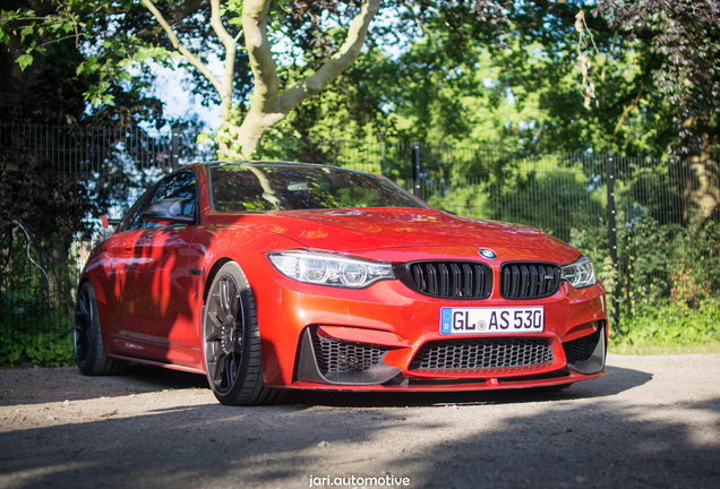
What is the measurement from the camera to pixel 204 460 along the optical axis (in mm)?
2832

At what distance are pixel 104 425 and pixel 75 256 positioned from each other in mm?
5132

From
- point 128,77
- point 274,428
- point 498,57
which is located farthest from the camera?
point 498,57

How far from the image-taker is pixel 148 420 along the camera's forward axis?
3719 mm

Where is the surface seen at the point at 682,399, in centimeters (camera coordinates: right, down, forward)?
(185, 89, 439)

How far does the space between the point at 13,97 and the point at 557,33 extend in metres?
12.3

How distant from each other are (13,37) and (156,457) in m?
12.9

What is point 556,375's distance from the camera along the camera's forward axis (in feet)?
14.1

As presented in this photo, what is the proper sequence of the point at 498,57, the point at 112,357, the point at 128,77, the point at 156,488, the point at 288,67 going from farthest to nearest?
the point at 498,57 → the point at 288,67 → the point at 128,77 → the point at 112,357 → the point at 156,488

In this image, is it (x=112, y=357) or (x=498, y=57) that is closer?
(x=112, y=357)

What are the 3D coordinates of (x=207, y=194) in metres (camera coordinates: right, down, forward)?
(-1.03, -0.34, 5.13)

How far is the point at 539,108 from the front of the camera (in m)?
26.9

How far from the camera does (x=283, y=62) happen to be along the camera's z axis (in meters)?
15.0

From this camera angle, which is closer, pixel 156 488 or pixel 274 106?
pixel 156 488

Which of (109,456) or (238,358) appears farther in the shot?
(238,358)

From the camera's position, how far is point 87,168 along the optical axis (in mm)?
8625

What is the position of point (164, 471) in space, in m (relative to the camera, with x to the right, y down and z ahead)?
(-0.69, 0.80, 2.69)

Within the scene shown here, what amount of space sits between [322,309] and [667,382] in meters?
3.02

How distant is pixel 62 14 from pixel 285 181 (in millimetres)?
6358

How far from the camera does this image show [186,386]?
17.9 feet

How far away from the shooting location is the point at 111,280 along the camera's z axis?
5.91 m

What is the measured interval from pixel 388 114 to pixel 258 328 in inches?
607

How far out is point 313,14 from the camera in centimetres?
1184
